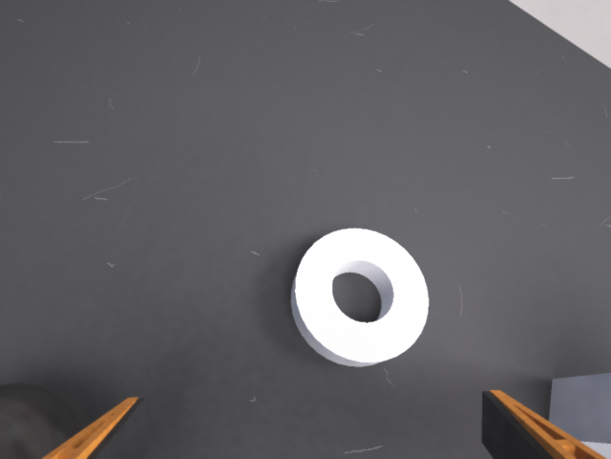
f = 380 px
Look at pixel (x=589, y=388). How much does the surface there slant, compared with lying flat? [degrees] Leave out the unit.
90

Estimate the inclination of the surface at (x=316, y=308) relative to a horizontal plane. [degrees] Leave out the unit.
0

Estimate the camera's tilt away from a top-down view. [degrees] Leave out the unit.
27

